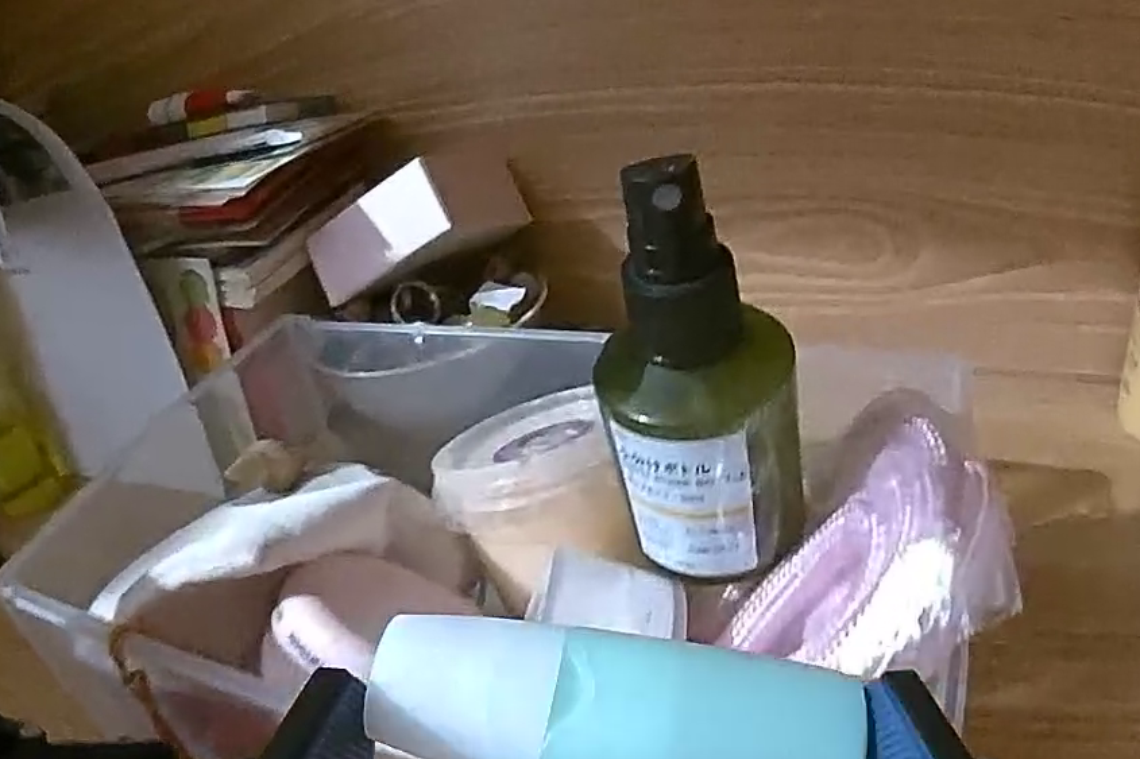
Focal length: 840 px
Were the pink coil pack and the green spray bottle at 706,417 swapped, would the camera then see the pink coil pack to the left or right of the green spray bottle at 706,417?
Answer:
left
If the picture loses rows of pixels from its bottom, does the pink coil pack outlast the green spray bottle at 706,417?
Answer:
no
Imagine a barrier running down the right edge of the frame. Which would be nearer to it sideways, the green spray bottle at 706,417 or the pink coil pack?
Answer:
the pink coil pack
